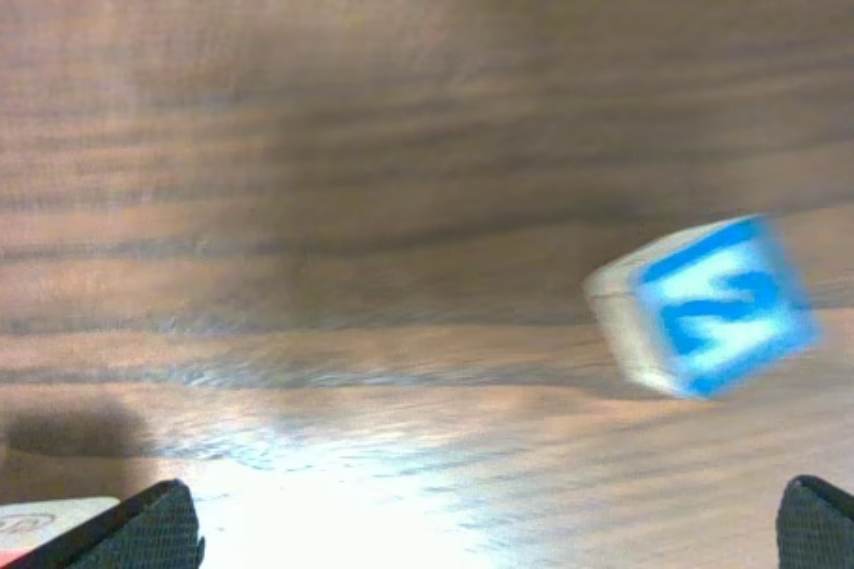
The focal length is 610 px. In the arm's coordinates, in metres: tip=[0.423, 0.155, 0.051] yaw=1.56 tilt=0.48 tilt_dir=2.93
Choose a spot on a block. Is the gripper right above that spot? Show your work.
Block: pixel (699, 305)
Going straight down, the gripper lands at: (455, 452)
Offset right in the picture: about 0.048 m
Offset up in the picture: about 0.036 m
Picture right, in the arm's axes = (cos(yaw), sin(yaw)) = (cos(1.56), sin(1.56)) = (0.011, 1.000)
Picture up, in the arm's axes = (-sin(yaw), cos(yaw)) = (-1.000, 0.011)
Move = offset right * picture right + offset up * picture up = 0.048 * (0.011, 1.000) + 0.036 * (-1.000, 0.011) = (-0.035, 0.048) m
Target = tip + move = (0.423, 0.155) + (-0.035, 0.048) = (0.388, 0.203) m
Length of the move = sqrt((-0.035)^2 + 0.048^2) = 0.059 m
Lined up (within 0.02 m)? 0.059 >= 0.02, so no
